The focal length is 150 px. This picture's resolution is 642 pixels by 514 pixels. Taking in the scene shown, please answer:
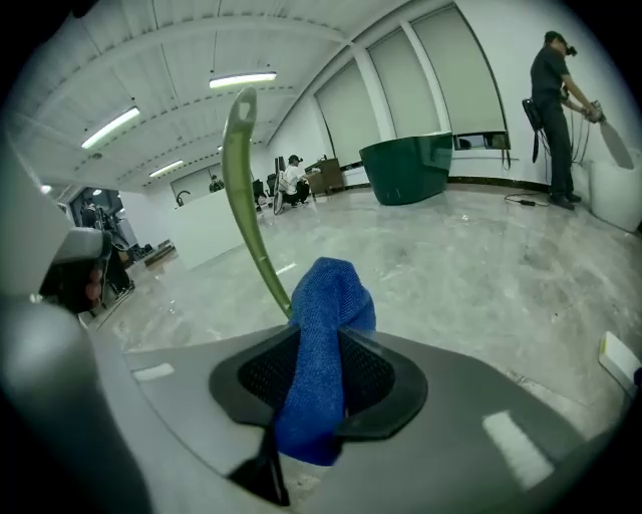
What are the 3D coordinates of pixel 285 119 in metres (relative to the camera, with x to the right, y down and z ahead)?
(-1.137, -4.252, 3.933)

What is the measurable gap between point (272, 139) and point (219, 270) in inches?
257.23

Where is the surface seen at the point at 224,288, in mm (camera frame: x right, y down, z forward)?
(-507, 194, 709)

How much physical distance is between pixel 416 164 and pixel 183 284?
2027 millimetres

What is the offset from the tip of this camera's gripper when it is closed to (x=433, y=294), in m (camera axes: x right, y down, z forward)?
(0.317, 0.065, 0.245)

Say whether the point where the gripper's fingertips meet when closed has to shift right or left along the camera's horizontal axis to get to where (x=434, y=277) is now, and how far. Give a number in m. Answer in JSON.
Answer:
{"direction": "right", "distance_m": 0.359}

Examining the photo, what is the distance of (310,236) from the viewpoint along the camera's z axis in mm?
1049

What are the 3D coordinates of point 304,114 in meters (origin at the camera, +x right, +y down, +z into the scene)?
(-0.428, -3.616, 3.206)

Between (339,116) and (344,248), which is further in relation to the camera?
(339,116)

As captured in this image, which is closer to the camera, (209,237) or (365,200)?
(209,237)

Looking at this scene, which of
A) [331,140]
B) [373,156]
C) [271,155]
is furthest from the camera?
[271,155]

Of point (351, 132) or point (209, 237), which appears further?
point (351, 132)

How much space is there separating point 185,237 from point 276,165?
16.626ft

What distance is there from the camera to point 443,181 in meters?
1.187

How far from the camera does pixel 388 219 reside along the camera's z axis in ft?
3.119

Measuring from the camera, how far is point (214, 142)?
3.573 meters

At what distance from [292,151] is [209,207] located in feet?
14.590

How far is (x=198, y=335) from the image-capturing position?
1.423 feet

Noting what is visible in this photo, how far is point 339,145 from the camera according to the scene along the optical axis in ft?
10.241

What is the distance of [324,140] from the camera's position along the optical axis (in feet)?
10.545

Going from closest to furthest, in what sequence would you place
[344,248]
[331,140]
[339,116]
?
[344,248] → [339,116] → [331,140]

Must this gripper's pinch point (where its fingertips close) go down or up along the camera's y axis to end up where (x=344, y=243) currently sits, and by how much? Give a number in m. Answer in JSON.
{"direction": "up", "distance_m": 0.097}

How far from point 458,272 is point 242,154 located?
0.587 meters

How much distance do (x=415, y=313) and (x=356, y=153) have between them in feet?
11.363

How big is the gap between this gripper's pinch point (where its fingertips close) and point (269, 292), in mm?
528

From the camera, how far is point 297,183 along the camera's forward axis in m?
2.811

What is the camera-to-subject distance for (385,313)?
35.7cm
